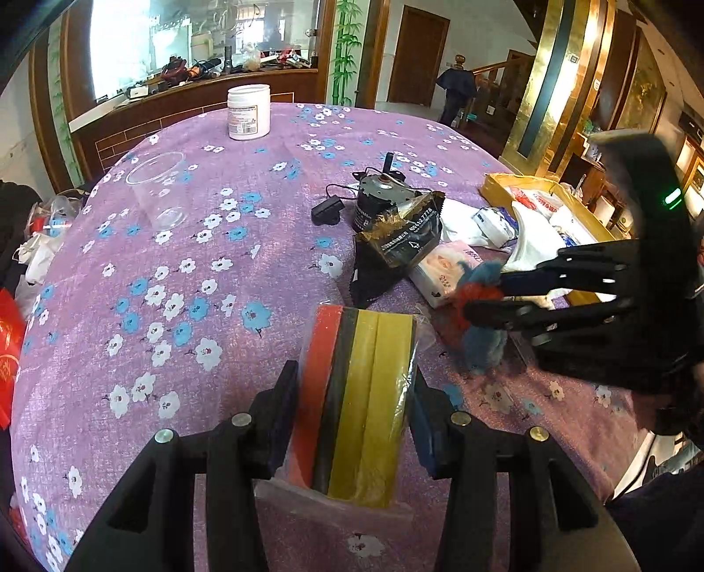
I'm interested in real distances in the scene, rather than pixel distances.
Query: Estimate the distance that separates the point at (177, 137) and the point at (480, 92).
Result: Around 157.3 inches.
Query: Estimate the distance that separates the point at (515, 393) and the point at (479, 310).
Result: Around 3.7 inches.
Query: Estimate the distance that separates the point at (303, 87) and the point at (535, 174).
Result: Around 72.5 inches.
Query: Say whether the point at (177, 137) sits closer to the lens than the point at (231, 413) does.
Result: Nope.
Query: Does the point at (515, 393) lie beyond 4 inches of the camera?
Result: Yep.
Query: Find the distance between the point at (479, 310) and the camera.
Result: Around 6.2 inches.
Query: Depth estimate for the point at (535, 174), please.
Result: Around 64.7 inches.
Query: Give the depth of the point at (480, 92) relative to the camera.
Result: Around 104.3 inches.
